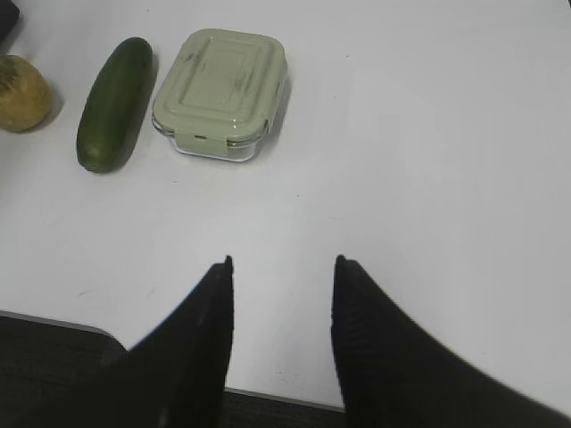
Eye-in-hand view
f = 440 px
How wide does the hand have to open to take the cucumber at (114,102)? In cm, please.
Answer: I'd estimate 5.8 centimetres.
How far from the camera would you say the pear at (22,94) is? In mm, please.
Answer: The camera is 403 millimetres from the pear at (22,94).
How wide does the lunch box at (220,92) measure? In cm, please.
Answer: The lunch box at (220,92): about 11.0 centimetres.
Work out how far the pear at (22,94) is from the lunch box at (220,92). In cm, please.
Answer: 18.2 centimetres
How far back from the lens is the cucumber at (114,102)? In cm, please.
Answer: The depth is 41.3 centimetres.
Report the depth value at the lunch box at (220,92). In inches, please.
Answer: It's 15.6 inches away.
